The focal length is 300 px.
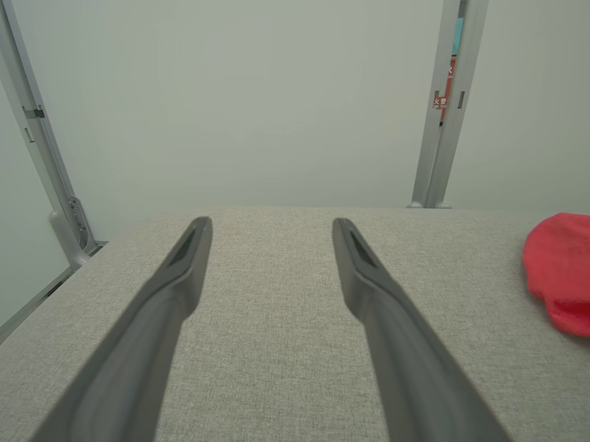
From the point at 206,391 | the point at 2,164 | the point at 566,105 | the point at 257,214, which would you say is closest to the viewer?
the point at 206,391

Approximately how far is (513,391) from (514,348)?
0.038 meters

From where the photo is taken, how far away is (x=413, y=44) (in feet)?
2.018

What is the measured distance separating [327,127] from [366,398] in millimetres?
597

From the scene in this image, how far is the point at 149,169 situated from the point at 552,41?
3.082ft

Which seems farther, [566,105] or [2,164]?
[566,105]

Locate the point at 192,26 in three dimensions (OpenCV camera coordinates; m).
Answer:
(-0.221, -0.422, 0.612)

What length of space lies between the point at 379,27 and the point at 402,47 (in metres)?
0.062

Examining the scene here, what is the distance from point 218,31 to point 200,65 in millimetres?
83

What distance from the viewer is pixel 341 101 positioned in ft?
2.217

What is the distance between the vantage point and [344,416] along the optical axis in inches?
8.13

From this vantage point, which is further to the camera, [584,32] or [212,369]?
[584,32]

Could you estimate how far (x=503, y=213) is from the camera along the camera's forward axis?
1.521 feet

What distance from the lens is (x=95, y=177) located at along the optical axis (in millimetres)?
805

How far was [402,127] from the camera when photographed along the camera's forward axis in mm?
697

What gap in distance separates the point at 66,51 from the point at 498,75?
0.968m

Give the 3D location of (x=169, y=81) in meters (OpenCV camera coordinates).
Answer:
(-0.295, -0.331, 0.670)

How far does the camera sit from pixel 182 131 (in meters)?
0.727

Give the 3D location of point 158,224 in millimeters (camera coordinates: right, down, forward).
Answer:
(-214, 6, 452)

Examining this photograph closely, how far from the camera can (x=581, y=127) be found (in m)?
0.675

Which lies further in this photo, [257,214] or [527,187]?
[527,187]

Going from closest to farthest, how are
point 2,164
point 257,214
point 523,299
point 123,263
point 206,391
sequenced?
point 206,391 < point 523,299 < point 123,263 < point 257,214 < point 2,164

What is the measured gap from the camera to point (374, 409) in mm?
210
